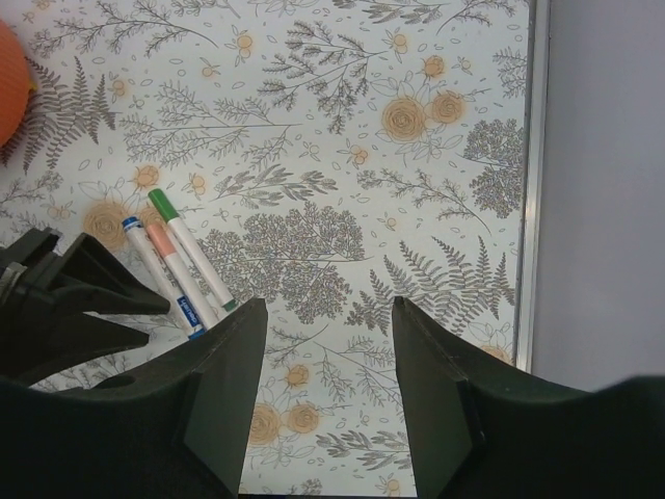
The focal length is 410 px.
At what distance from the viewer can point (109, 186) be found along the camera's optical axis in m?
0.36

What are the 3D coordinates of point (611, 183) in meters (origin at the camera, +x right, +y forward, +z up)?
(0.216, 0.312, 0.055)

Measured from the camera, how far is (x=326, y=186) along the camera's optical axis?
1.196 feet

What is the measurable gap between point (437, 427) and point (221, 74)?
1.171 ft

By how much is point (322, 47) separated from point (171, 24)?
134 mm

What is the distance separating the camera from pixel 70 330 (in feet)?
0.88

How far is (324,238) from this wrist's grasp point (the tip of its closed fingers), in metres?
0.22

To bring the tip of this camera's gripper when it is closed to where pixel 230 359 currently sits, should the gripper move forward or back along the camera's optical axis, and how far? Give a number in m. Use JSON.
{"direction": "back", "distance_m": 0.052}

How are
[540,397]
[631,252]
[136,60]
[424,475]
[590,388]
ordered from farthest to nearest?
1. [136,60]
2. [590,388]
3. [631,252]
4. [424,475]
5. [540,397]

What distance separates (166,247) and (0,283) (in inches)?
6.38

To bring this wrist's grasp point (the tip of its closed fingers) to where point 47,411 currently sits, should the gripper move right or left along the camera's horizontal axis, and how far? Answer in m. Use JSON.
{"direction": "left", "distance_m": 0.028}

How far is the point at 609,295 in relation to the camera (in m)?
0.31

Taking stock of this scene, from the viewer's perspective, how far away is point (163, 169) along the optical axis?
358mm

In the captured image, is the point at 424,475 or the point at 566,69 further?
the point at 566,69

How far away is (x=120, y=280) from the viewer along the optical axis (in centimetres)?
29.5

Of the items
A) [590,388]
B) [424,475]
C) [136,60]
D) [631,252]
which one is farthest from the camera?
[136,60]

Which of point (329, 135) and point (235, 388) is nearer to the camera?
point (235, 388)

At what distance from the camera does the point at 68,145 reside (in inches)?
13.93

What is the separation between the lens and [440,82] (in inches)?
14.46

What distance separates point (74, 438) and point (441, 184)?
1.173 feet

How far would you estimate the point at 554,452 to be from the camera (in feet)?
0.15

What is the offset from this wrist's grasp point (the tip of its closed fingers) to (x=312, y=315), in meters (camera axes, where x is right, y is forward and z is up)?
(-0.017, 0.217, -0.036)

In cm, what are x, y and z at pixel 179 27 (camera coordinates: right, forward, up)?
(-13.5, 35.6, 20.0)

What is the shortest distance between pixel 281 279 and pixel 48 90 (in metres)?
0.26

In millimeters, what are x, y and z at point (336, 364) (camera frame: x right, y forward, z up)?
(3, 367, -99)

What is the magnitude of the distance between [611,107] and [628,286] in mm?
140

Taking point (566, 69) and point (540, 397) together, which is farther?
point (566, 69)
